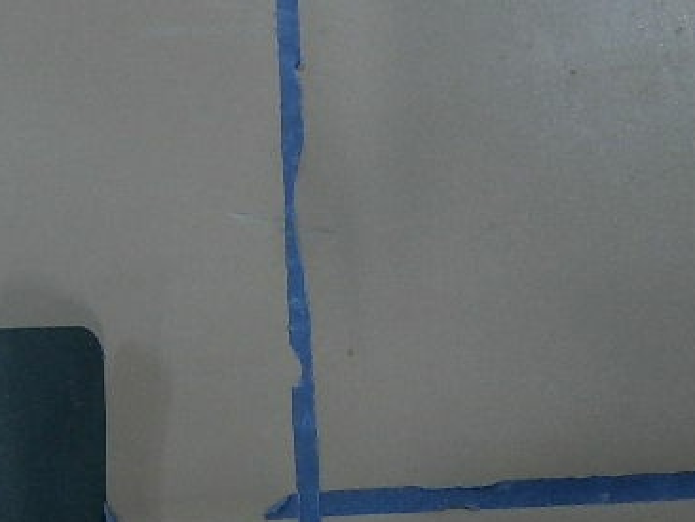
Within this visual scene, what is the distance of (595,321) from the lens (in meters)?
0.320

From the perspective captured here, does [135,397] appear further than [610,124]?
Yes

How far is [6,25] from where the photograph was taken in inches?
16.90

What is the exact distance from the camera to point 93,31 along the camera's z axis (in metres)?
0.412

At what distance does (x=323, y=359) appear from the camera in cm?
35.3

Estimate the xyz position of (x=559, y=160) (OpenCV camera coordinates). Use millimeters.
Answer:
(81, -39, 333)

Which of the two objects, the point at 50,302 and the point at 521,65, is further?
the point at 50,302

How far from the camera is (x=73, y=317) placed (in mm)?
394

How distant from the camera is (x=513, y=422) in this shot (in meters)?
0.325

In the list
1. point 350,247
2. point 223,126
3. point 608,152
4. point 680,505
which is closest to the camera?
point 680,505

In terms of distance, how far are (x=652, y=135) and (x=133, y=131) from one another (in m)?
0.221

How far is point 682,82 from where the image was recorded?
32.1cm

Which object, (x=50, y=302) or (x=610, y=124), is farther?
(x=50, y=302)

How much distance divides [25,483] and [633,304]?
0.250 m

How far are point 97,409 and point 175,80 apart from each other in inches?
5.72

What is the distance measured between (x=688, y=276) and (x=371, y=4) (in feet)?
0.558

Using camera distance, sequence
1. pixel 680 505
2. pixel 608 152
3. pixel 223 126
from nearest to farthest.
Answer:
pixel 680 505, pixel 608 152, pixel 223 126

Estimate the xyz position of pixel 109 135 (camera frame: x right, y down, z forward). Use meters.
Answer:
(-0.105, -0.056, 0.402)

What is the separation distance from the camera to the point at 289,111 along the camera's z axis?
374 mm

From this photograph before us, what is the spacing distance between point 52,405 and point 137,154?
112mm

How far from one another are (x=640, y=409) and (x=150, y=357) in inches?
7.92

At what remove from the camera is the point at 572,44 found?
337mm

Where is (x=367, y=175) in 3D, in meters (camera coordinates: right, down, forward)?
(0.008, -0.035, 0.358)
